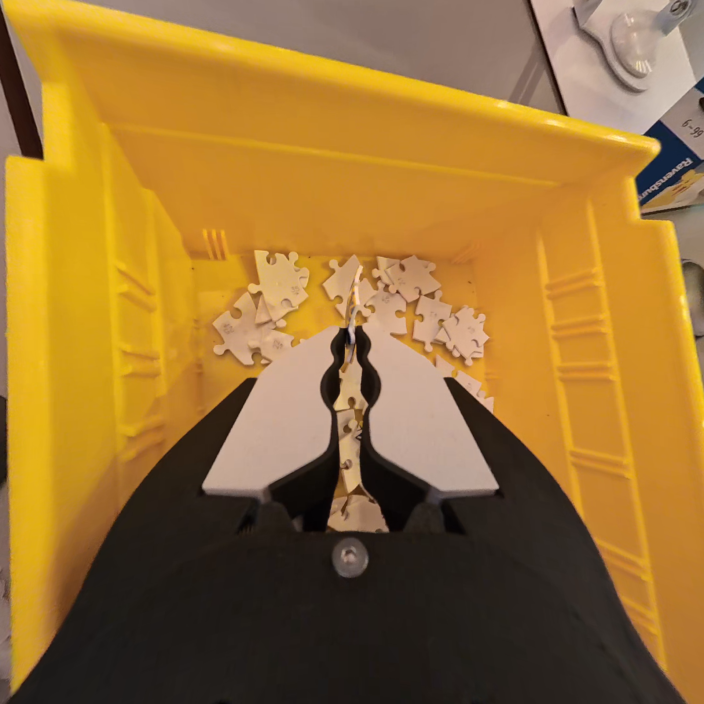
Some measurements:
Question: From the viewpoint of this shot, is the spot at (255, 304) under 9.4 cm away? True or false?
Answer: false

Question: What's the depth to the spot at (586, 274)? Round it.
Answer: 15 cm

Question: The spot at (242, 208) is how far from the camera? Round it.
Answer: 13 cm

Question: What distance is the spot at (88, 169) from the camera at? Round it.
Answer: 8 cm

Question: please estimate depth for the spot at (293, 582)
Round it.
Answer: 5 cm

Question: Give an estimate of the distance between the spot at (586, 274) and the spot at (515, 509). Round it.
Answer: 14 cm

